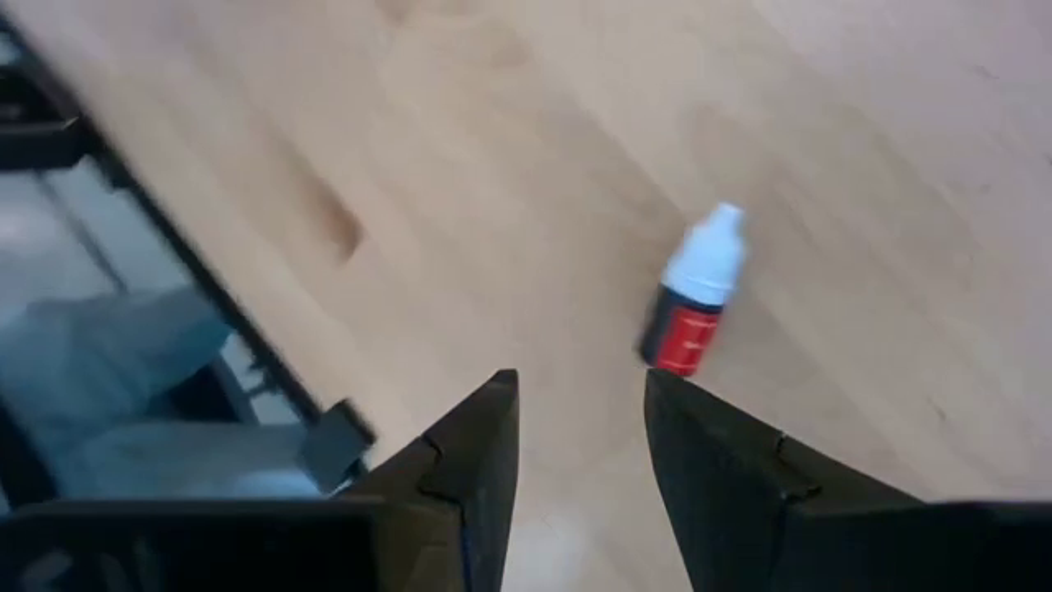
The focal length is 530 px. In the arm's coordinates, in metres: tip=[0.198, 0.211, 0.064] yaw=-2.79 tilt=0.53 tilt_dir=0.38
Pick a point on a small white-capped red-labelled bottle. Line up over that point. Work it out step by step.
Small white-capped red-labelled bottle: pixel (691, 309)
Where the gripper would land: (653, 309)
Offset right in the picture ≈ 0.011 m
Offset up in the picture ≈ 0.003 m
Picture right, in the arm's axes = (cos(yaw), sin(yaw)) = (cos(-2.79), sin(-2.79)) = (-0.939, -0.344)
Picture up, in the arm's axes = (-sin(yaw), cos(yaw)) = (0.344, -0.939)
Move = offset right * picture right + offset up * picture up = 0.011 * (-0.939, -0.344) + 0.003 * (0.344, -0.939) = (-0.009, -0.007) m
New position = tip + move = (0.198, 0.211) + (-0.009, -0.007) = (0.189, 0.204) m
Length of the move = sqrt((-0.009)^2 + (-0.007)^2) = 0.011 m
Lined up before the move (within 0.02 m)? 0.011 < 0.02, so yes
